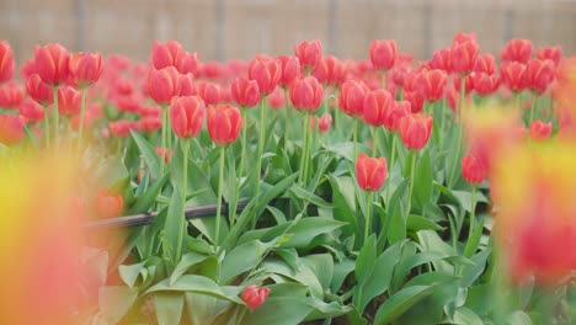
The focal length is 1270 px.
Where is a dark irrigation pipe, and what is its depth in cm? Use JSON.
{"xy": [154, 214], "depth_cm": 197.1}
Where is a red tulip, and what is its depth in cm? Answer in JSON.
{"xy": [187, 116], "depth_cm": 186.5}
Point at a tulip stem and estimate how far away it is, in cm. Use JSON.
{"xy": [184, 198], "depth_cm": 187.9}
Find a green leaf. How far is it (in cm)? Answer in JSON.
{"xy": [198, 287], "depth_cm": 181.6}
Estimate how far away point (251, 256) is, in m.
1.933
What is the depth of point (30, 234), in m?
0.951
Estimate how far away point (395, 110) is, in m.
2.192
